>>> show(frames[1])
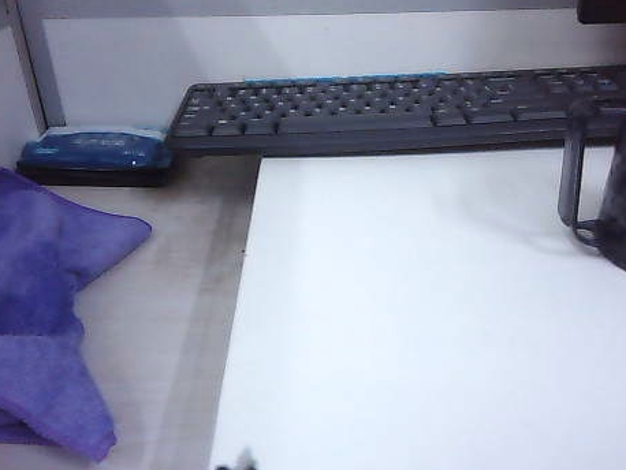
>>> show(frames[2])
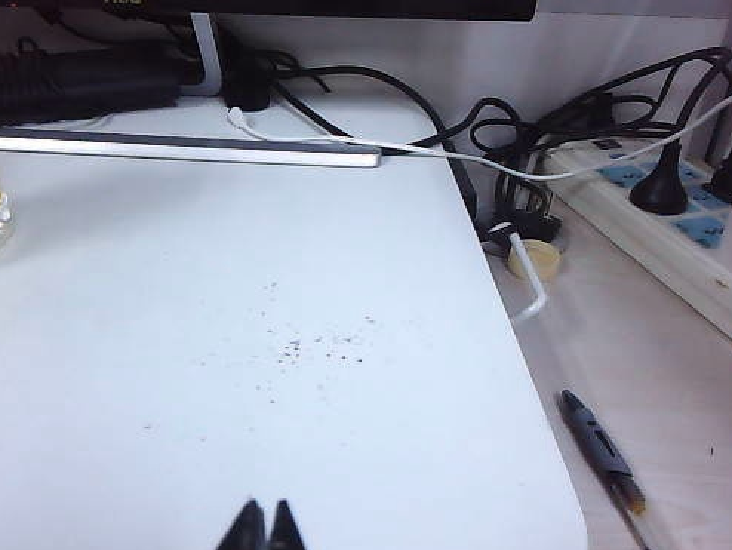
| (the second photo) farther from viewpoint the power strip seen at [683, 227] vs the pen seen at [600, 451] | power strip |
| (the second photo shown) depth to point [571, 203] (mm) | 526 |
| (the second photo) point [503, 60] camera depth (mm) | 575 |
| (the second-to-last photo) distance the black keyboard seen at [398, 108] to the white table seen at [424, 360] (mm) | 260 |
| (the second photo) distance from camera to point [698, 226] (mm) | 449 |
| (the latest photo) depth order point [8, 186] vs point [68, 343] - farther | point [8, 186] |
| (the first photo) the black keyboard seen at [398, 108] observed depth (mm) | 481 |
